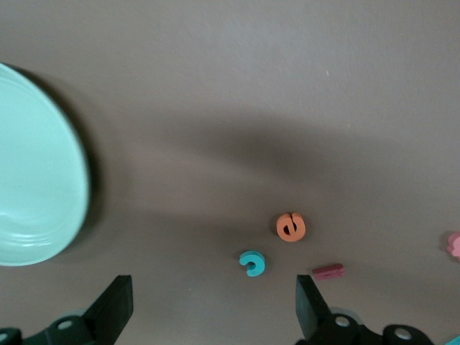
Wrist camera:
**Question:** Estimate the left/right move needed to align the gripper with the green plate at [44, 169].
A. right: 17 cm
B. left: 17 cm
**Answer:** B

**Question:** Homework: in the wrist camera image, how far above or below the gripper axis is the green plate?
A. down: 6 cm
B. up: 6 cm
**Answer:** B

